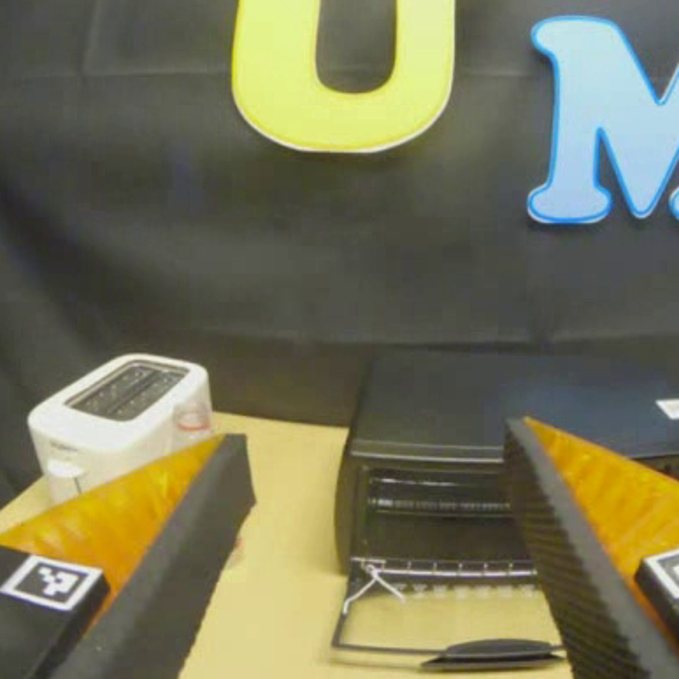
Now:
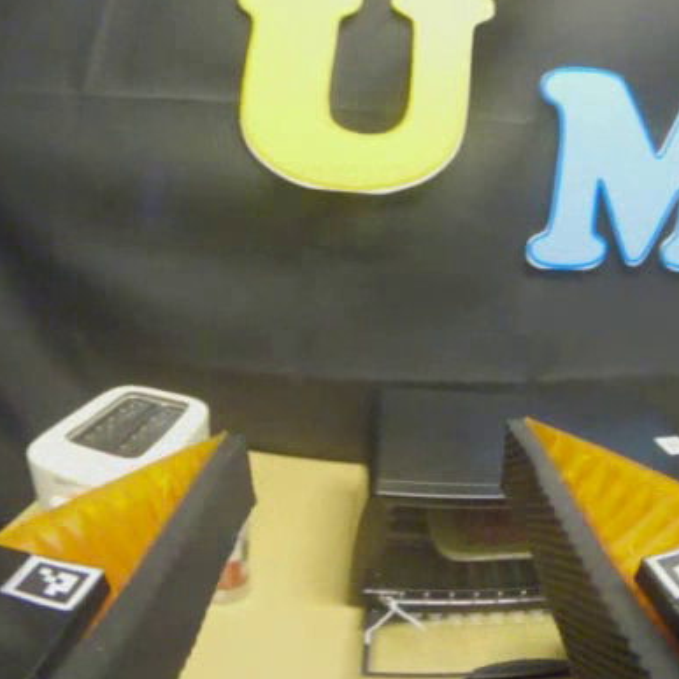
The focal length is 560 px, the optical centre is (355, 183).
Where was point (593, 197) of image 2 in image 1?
[595, 147]
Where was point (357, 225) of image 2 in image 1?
[353, 186]
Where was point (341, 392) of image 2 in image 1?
[346, 355]
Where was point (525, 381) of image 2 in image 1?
[534, 341]
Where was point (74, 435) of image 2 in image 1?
[75, 402]
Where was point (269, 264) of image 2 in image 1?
[268, 228]
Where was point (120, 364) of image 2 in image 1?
[130, 333]
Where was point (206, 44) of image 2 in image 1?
[197, 19]
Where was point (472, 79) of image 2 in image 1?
[458, 33]
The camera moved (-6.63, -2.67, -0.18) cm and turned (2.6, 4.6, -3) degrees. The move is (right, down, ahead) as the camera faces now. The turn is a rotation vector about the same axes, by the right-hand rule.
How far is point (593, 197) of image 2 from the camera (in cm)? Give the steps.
In image 1: (595, 147)
Lens distortion: too large to triangulate
Depth by eye ≈ 71.5 cm
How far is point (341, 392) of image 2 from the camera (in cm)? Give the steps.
In image 1: (346, 355)
Lens distortion: too large to triangulate
Depth by eye ≈ 72.0 cm
